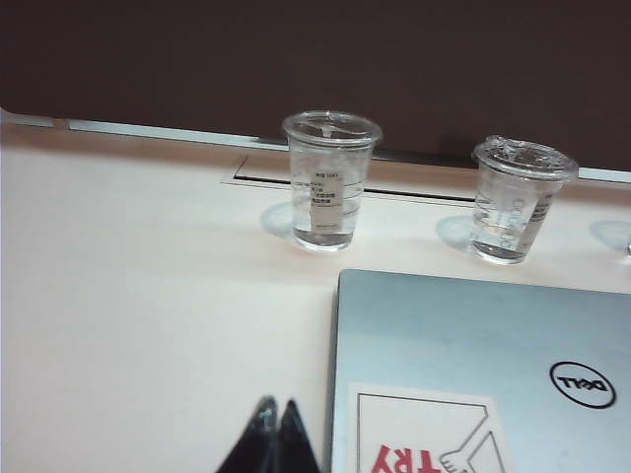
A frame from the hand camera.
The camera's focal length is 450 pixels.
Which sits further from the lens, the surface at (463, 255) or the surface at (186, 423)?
the surface at (463, 255)

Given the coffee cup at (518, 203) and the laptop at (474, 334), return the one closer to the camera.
the laptop

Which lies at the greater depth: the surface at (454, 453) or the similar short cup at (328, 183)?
the similar short cup at (328, 183)

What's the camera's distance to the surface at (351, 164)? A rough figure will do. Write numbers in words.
four hundred nine millimetres

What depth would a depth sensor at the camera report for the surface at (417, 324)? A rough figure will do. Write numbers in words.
three hundred thirty-six millimetres

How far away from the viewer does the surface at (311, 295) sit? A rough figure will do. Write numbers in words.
three hundred ninety-one millimetres

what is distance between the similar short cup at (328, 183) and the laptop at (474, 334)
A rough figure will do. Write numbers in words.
one hundred eighty-one millimetres

